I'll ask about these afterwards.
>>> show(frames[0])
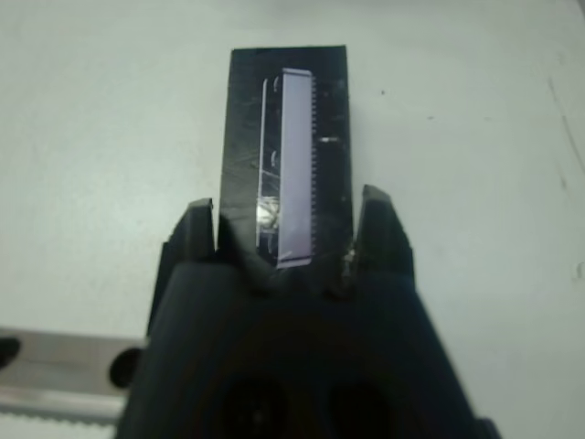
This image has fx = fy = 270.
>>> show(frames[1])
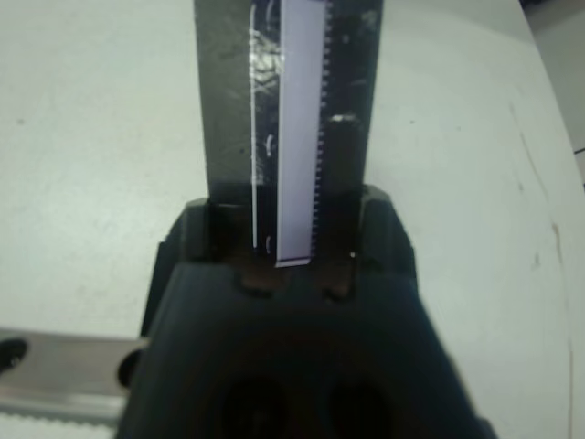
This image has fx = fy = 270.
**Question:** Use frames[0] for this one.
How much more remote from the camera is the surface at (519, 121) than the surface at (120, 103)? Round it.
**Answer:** 2 cm

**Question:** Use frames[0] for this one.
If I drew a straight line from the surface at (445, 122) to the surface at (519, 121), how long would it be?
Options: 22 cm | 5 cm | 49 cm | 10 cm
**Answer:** 5 cm

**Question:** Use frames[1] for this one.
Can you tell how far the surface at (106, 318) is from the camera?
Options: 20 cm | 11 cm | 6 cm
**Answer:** 11 cm

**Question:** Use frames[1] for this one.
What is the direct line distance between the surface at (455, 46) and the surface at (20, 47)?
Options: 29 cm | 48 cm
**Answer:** 29 cm

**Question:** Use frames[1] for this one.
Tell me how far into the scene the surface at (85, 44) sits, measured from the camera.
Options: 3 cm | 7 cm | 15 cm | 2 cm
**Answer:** 15 cm

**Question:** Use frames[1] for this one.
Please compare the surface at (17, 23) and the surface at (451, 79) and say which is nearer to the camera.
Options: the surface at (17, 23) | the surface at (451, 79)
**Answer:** the surface at (17, 23)

